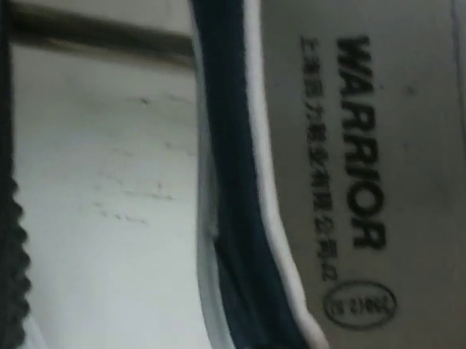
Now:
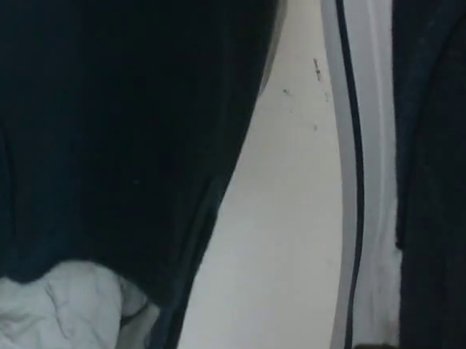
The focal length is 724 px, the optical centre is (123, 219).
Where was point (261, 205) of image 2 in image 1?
out of view
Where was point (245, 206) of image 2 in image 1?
out of view
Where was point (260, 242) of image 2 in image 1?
out of view
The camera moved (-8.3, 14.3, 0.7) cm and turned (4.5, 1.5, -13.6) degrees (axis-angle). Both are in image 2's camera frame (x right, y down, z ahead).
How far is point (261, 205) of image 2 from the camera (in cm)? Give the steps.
Match in image 1: out of view, so can't triangulate
Depth by eye ~ 23.9 cm
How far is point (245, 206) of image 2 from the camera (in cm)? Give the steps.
Match in image 1: out of view, so can't triangulate
Depth by eye ~ 23.8 cm
